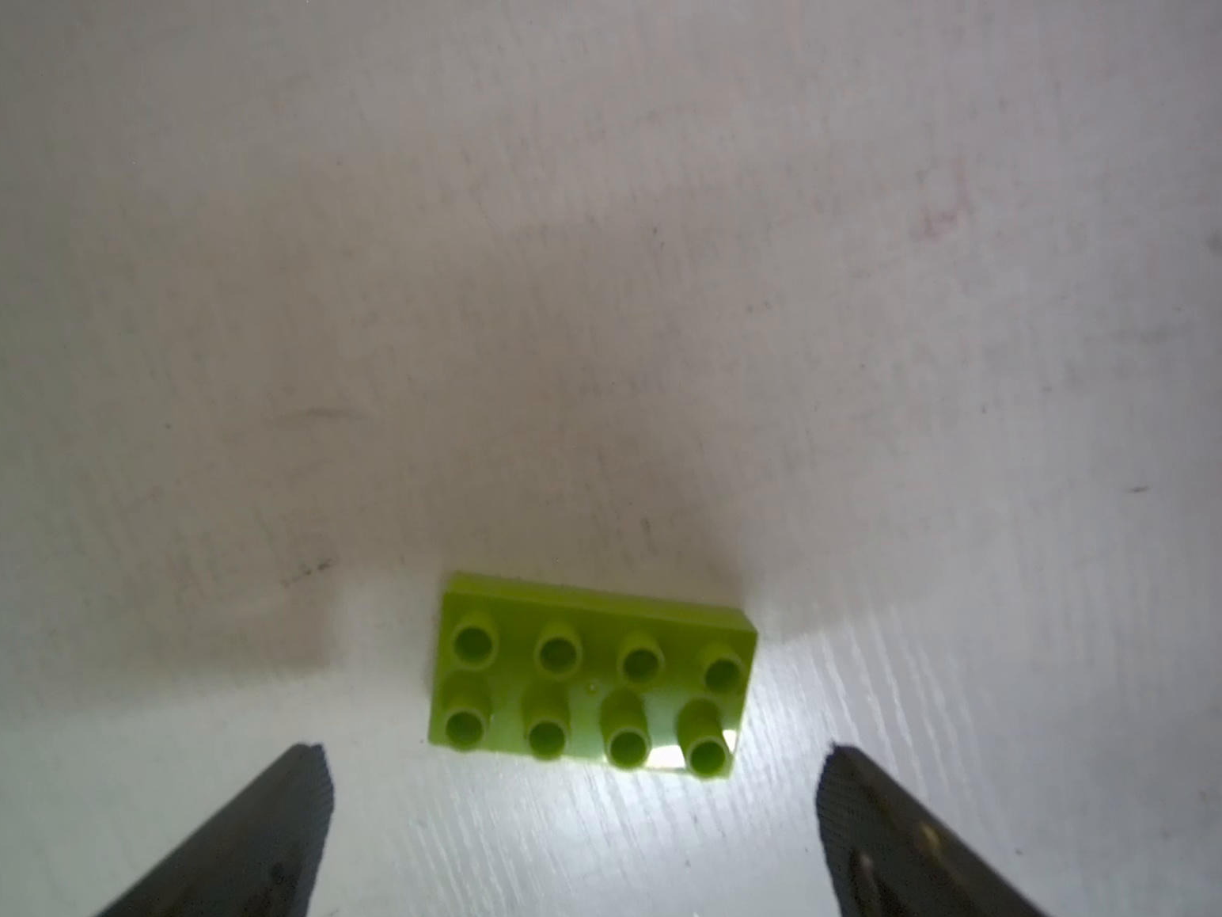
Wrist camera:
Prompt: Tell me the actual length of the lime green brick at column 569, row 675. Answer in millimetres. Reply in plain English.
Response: Tip to tip, the lime green brick at column 569, row 675 measures about 61 mm.

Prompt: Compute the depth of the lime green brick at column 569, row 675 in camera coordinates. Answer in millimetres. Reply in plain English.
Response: The lime green brick at column 569, row 675 sits 103 mm from the camera.

